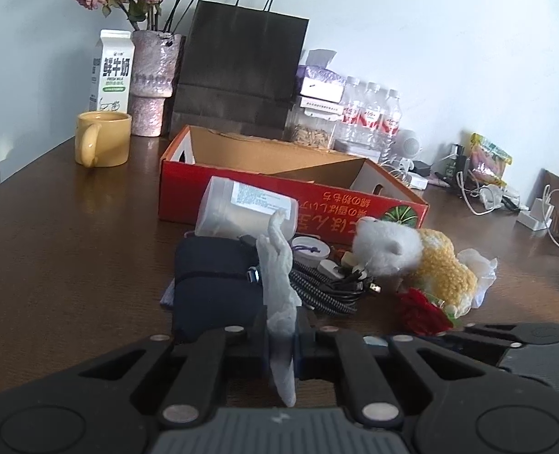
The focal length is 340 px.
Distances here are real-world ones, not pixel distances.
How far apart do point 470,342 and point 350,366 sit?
17.2 cm

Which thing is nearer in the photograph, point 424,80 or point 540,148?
point 424,80

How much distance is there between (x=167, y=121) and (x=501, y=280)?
28.71 inches

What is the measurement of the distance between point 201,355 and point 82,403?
34 mm

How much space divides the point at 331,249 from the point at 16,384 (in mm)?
318

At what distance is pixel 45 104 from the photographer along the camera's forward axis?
703 millimetres

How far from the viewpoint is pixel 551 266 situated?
1.749ft

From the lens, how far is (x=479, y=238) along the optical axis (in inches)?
22.35

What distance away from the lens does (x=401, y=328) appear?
11.07 inches

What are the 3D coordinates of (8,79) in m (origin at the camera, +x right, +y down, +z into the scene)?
(-0.738, -0.402, 0.643)

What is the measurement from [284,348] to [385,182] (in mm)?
454

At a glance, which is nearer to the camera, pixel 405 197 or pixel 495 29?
pixel 405 197

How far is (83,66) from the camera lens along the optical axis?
68.5 cm

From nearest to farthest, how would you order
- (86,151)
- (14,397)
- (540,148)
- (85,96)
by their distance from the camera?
1. (14,397)
2. (86,151)
3. (85,96)
4. (540,148)

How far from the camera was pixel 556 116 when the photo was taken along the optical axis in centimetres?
95.4

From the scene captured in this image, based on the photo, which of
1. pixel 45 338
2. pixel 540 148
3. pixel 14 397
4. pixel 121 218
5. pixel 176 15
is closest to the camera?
pixel 14 397

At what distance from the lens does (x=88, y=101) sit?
2.380 feet

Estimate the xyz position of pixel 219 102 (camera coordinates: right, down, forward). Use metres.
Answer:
(-0.130, -0.269, 0.698)

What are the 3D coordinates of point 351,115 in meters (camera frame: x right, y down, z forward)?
(0.181, -0.280, 0.816)

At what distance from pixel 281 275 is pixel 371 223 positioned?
0.197 metres

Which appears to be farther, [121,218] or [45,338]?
[121,218]

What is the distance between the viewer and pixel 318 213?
1.261 feet

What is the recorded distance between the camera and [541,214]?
0.753 m
